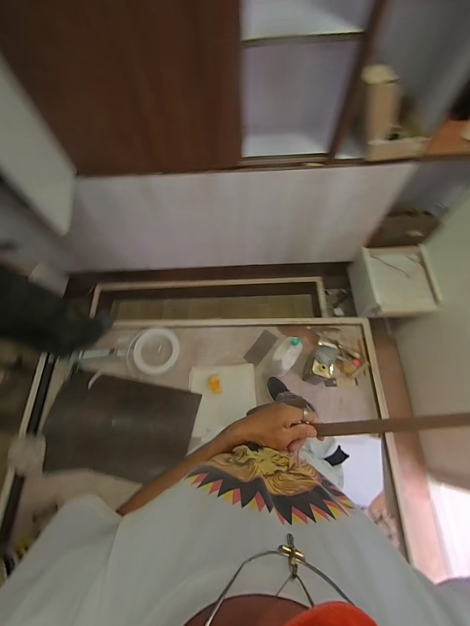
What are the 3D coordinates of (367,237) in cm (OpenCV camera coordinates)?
(72.1, -41.1, 145.6)

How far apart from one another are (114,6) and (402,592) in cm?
120.9

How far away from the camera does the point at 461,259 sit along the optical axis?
127.0cm

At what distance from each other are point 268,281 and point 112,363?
1115mm

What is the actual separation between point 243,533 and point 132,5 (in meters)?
1.13

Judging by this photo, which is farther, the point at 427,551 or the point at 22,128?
the point at 427,551

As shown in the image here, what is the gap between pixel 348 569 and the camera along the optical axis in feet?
0.66

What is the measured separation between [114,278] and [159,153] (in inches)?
39.42

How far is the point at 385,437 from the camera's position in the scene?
1.30 metres

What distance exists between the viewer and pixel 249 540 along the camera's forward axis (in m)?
0.21

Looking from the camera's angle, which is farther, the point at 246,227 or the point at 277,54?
the point at 246,227

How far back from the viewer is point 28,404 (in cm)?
140.2

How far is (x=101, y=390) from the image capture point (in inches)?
56.67

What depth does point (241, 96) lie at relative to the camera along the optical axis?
920 millimetres

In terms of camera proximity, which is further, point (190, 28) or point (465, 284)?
point (465, 284)

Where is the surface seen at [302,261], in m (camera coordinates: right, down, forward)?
(0.403, -0.308, 1.595)

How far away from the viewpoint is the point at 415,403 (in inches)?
66.93

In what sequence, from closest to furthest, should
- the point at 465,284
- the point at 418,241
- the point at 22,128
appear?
the point at 22,128, the point at 465,284, the point at 418,241

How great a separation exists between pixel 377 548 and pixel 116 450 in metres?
1.39

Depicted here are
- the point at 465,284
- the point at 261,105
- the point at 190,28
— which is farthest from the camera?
the point at 465,284

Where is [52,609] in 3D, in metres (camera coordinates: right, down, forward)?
(-0.122, 0.199, 0.178)

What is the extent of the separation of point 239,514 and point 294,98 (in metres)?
1.18

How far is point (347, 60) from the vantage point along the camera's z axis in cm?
82.3
